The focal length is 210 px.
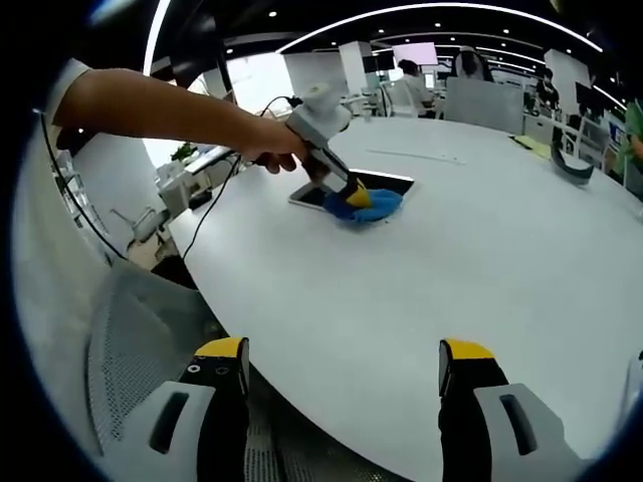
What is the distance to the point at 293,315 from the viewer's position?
0.755 ft

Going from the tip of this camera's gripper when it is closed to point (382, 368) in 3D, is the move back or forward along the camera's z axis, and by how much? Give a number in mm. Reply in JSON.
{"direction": "forward", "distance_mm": 38}

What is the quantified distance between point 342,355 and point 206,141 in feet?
0.94

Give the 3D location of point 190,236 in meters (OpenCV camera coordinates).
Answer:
(-0.367, -0.019, 0.459)

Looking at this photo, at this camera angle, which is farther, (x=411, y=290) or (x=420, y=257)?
(x=420, y=257)

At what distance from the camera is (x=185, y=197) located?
1.84m

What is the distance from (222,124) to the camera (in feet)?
0.64

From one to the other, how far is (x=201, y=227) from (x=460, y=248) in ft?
1.87

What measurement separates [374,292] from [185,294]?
29.6 centimetres

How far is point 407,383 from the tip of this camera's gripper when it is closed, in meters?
0.09

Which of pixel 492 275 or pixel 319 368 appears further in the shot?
pixel 492 275

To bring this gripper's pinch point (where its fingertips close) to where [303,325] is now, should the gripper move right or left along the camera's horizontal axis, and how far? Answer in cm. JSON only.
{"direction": "left", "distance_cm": 4.2}

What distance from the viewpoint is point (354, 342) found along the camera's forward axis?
191 mm

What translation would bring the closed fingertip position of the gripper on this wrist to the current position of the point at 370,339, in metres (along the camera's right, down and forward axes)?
(0.026, 0.038, 0.062)

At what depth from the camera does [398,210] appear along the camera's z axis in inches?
13.14

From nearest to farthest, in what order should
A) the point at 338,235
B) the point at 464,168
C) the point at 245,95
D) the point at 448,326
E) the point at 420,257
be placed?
the point at 448,326 < the point at 420,257 < the point at 338,235 < the point at 464,168 < the point at 245,95

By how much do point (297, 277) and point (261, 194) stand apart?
0.34 m

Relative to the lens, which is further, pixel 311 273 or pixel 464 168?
pixel 464 168

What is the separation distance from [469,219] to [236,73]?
16.261 feet

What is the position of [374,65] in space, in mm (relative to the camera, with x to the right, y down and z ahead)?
(807, -3446, 2950)

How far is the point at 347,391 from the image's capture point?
15.5 cm

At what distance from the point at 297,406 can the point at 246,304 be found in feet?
0.49

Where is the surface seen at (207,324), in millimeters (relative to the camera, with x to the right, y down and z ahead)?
(-202, 131, 282)

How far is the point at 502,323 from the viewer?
0.509 ft

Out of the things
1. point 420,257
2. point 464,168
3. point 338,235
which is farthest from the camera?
point 464,168

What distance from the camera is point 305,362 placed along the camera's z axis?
0.18 metres

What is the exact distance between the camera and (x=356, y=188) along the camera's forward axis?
1.003 ft
